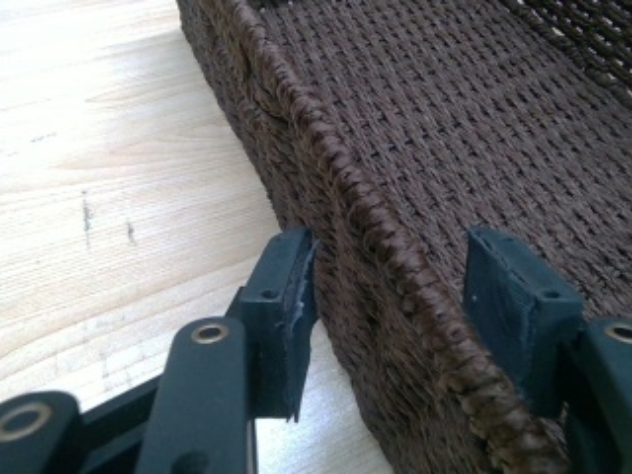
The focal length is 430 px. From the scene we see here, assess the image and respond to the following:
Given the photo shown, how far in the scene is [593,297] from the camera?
0.652ft

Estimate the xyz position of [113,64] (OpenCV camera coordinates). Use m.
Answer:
(-0.143, -0.123, 0.315)

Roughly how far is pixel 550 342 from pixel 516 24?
334 millimetres

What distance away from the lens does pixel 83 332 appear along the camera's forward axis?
7.97 inches

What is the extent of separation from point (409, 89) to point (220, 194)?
143mm

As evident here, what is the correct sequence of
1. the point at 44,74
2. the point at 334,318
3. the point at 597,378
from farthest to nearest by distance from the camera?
the point at 44,74 > the point at 334,318 > the point at 597,378

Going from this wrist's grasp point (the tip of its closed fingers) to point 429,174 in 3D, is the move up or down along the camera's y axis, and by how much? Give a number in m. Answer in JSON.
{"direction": "up", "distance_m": 0.043}

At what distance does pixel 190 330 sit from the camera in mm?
72

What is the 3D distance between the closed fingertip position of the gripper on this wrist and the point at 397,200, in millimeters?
127

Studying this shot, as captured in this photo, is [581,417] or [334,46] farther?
[334,46]

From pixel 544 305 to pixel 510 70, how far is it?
277 mm

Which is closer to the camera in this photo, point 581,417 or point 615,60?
point 581,417

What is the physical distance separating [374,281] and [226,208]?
6.41 inches

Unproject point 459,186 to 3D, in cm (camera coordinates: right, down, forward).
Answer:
(8.1, -2.8, 23.7)

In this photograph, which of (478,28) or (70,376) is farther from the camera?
(478,28)

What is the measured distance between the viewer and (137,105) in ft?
0.949

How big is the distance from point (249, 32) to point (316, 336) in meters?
0.128

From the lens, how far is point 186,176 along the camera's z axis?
25.4cm

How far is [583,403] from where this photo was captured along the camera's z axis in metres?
0.064

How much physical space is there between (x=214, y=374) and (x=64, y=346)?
0.171 metres

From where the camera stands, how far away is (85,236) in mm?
232

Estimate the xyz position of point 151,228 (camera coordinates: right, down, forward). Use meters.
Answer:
(-0.087, -0.005, 0.234)

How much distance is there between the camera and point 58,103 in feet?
0.955

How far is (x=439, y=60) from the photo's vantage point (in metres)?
0.301

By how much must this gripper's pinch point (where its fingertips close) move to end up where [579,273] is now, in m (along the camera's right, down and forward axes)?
(0.115, 0.011, 0.093)

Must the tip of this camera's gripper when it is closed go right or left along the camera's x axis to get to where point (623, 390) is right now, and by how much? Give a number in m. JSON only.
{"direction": "right", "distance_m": 0.022}

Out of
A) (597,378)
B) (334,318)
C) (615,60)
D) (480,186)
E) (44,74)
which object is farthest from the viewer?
(44,74)
